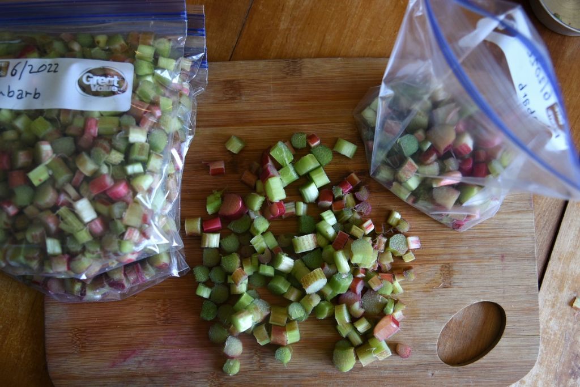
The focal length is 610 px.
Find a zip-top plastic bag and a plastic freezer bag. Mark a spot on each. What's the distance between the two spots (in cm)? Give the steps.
Zip-top plastic bag: at (171, 223), depth ~ 51.1 cm
Plastic freezer bag: at (112, 280), depth ~ 50.1 cm
Offset across the image ~ 6.5 cm
Depth offset = 51.1 - 50.1 = 1.0 cm
Total distance = sqrt(offset across the image**2 + depth offset**2) = sqrt(6.5**2 + 1.0**2) = 6.6 cm
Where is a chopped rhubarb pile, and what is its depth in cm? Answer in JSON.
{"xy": [303, 258], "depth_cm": 53.3}
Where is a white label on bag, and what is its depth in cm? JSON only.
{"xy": [532, 87], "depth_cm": 44.8}
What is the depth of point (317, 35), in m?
0.555
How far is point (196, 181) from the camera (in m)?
0.543
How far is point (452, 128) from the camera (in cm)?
47.5
